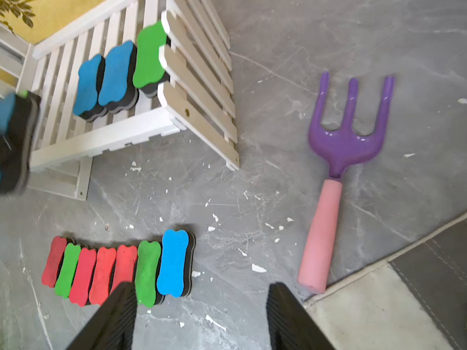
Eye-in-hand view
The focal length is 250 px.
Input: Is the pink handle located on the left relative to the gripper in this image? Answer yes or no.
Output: No.
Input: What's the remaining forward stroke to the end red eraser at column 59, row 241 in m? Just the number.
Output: 0.246
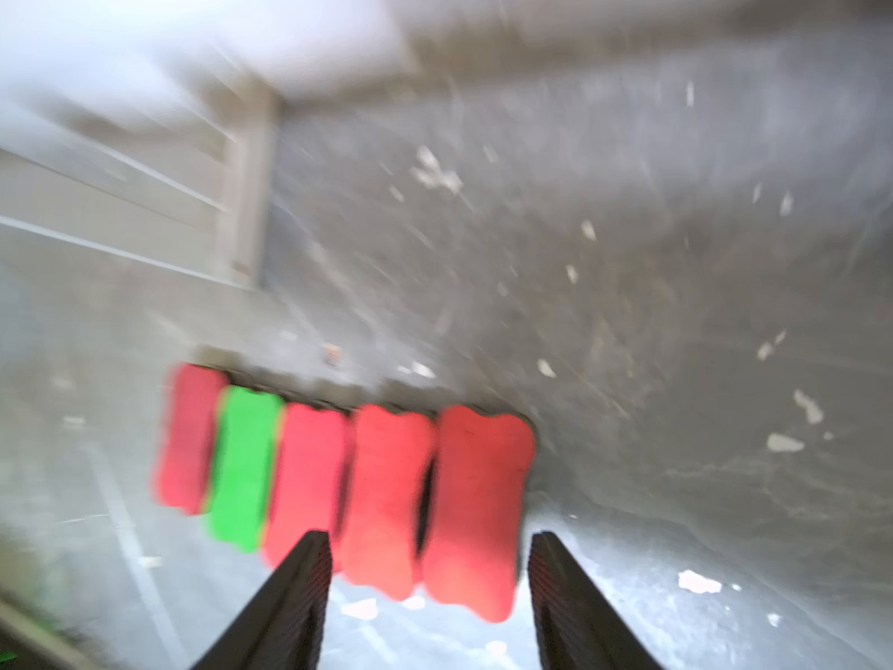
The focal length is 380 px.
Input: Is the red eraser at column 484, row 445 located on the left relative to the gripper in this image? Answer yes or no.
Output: No.
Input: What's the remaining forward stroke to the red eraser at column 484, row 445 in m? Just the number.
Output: 0.049
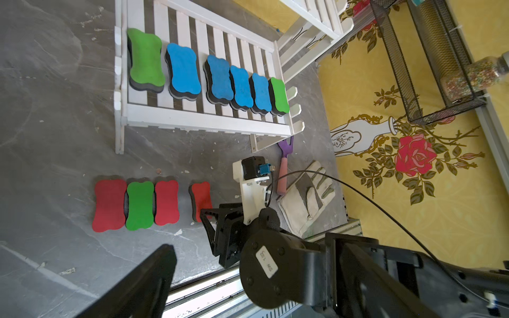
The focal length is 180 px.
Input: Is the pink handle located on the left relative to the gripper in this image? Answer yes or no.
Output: No.
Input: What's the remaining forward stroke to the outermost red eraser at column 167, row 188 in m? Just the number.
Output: 0.196
